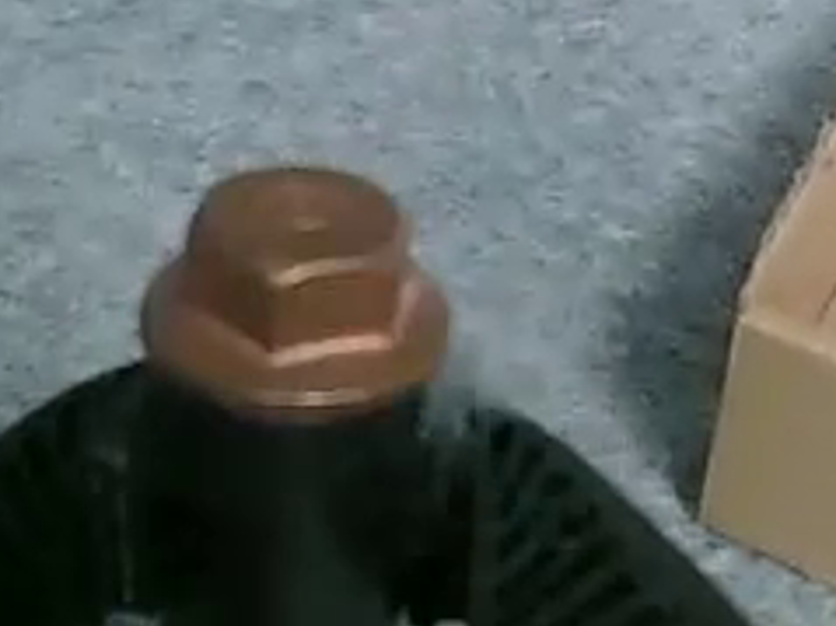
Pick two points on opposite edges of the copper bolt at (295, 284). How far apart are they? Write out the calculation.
Real size ≈ 1.7 cm
Endpoints: (295, 169), (295, 414)
Size in pixels = 414 − 169 = 245 px
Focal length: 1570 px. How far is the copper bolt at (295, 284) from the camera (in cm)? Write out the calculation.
Distance = focal length × real size ÷ size in pixels = 1570 × 1.7 ÷ 245 = 10.9 cm
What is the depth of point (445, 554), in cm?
11.3
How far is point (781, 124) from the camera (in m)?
0.36
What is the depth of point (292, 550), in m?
0.11
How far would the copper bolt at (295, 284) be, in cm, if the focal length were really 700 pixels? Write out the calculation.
Distance = focal length × real size ÷ size in pixels = 700 × 1.7 ÷ 245 = 4.9 cm
